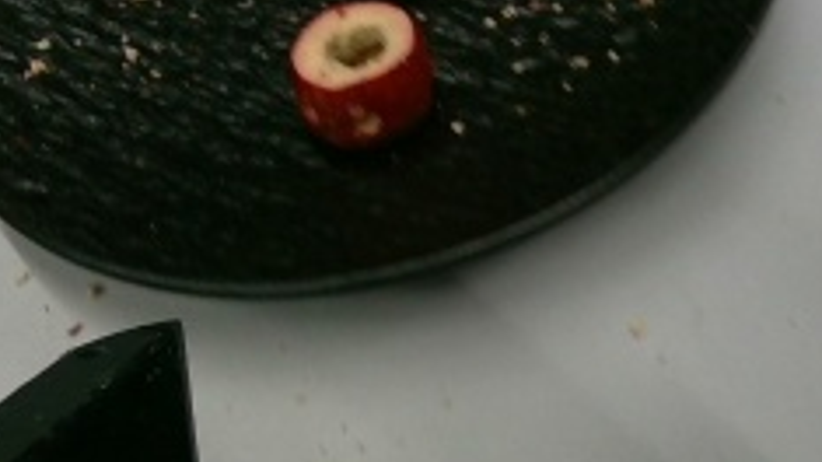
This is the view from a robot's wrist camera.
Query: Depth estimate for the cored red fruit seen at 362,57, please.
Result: 15.6 cm
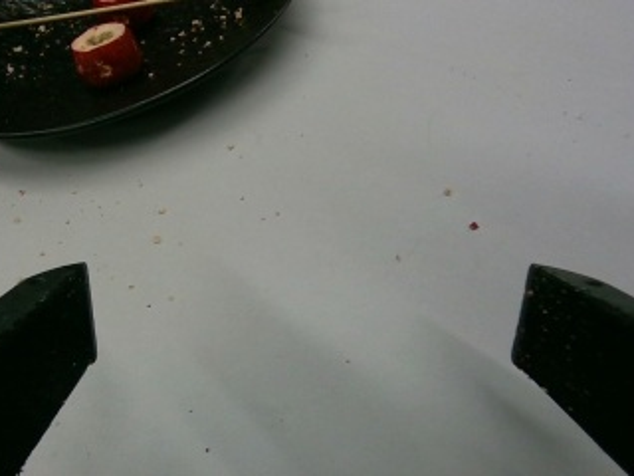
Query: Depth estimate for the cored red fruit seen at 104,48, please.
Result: 18.5 cm
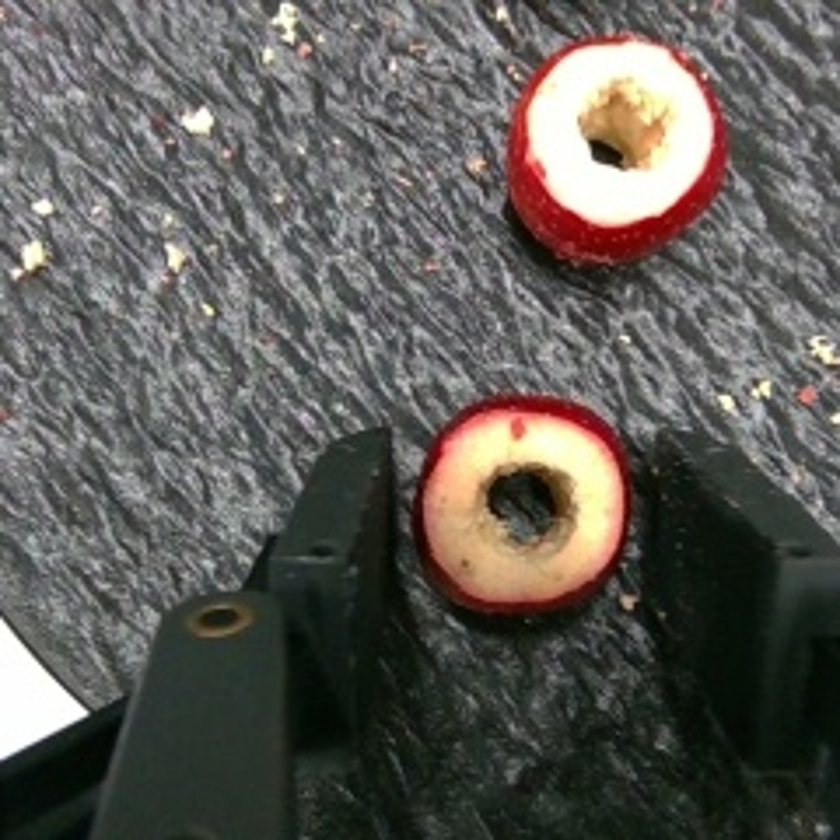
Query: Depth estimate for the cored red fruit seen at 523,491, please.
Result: 11.5 cm
